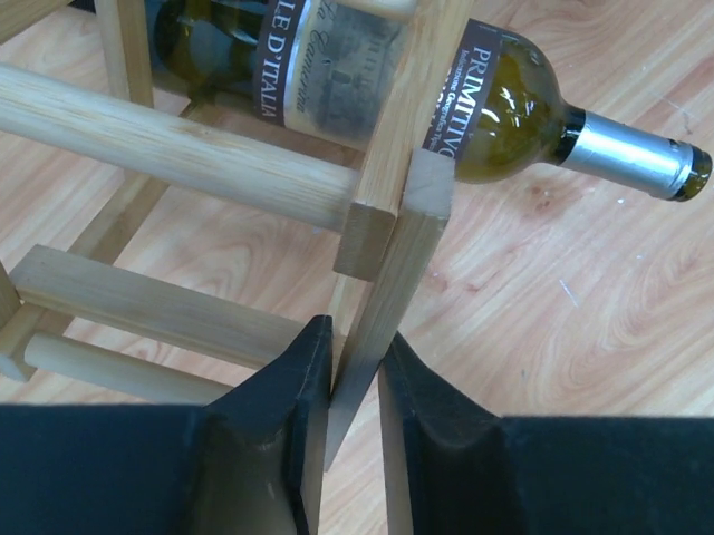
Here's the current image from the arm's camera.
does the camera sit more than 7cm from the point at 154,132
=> yep
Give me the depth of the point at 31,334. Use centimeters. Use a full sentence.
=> The point at 31,334 sits 16.6cm from the camera.
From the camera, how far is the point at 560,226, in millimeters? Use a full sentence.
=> The z-distance from the camera to the point at 560,226 is 324mm.
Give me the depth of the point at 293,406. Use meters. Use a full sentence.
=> Along the camera's viewing axis, the point at 293,406 is 0.082m out.
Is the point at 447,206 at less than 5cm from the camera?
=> nope
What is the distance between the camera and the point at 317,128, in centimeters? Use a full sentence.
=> The estimated depth of the point at 317,128 from the camera is 22.6cm.
